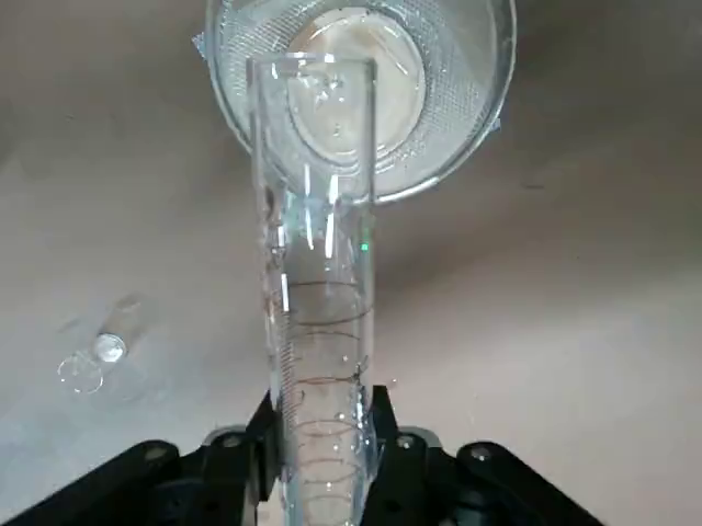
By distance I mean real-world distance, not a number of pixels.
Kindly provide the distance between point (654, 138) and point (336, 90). The distance is about 38.8 cm.
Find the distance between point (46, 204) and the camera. 38.0 cm.
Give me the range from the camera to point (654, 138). 37.7 cm, roughly.
